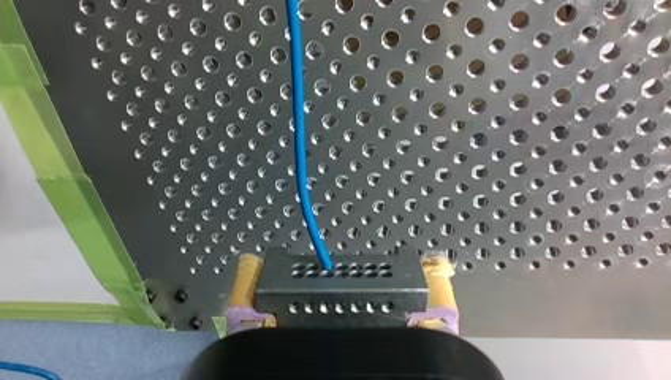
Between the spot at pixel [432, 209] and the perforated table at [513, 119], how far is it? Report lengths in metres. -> Approximately 0.071 m.
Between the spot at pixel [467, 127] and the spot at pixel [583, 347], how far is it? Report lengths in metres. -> Approximately 0.185 m.
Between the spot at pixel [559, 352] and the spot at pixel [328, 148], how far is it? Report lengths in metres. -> Approximately 0.219 m.
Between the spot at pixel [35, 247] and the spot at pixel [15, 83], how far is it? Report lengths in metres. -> Approximately 0.145 m.
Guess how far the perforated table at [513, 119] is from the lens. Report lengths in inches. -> Approximately 9.8 in.
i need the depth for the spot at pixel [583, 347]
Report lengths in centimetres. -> Approximately 32.8 cm.
